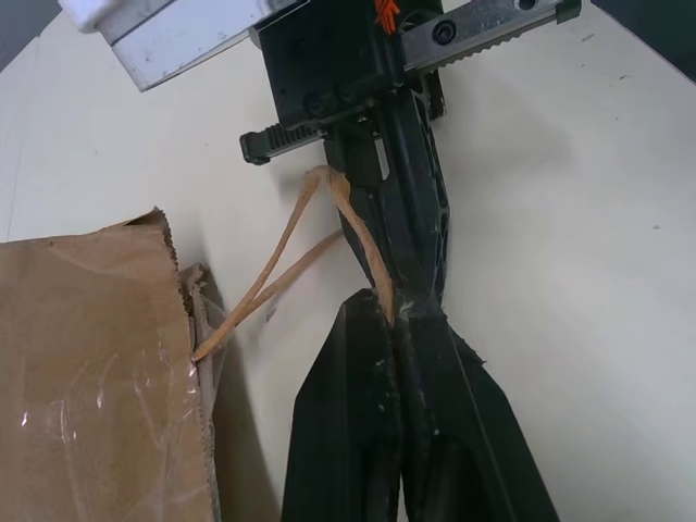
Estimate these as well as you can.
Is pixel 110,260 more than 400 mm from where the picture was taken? No
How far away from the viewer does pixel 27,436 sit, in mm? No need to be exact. Depth: 139 mm.
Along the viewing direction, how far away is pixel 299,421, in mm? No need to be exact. 63 mm.
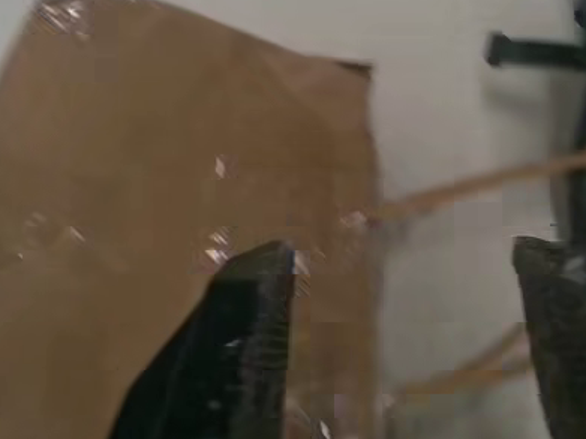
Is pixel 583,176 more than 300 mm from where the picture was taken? No
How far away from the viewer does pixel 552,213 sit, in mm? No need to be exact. Depth: 214 mm.
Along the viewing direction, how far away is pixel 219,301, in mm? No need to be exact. 78 mm.
